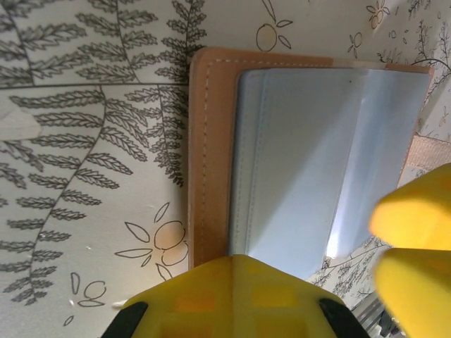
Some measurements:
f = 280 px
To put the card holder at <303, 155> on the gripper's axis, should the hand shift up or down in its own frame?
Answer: up
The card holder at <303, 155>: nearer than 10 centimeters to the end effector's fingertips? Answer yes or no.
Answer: yes
